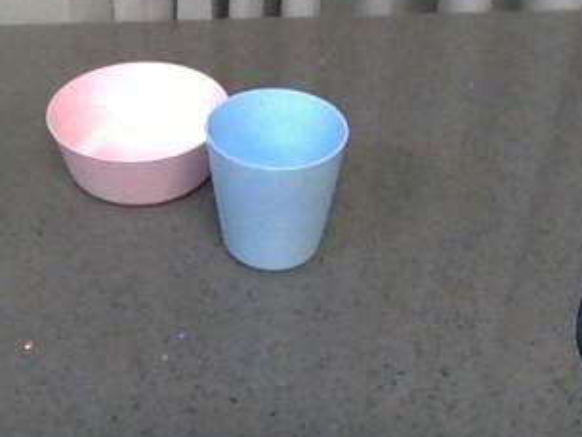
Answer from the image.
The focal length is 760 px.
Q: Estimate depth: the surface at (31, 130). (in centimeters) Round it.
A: 55 centimeters
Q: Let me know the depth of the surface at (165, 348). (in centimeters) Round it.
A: 40 centimeters
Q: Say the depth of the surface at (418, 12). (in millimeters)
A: 748 millimeters
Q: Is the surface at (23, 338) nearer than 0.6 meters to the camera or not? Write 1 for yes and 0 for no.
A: 1
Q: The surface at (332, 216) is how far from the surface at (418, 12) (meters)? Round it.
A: 0.34 meters
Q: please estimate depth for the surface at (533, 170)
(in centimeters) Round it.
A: 54 centimeters
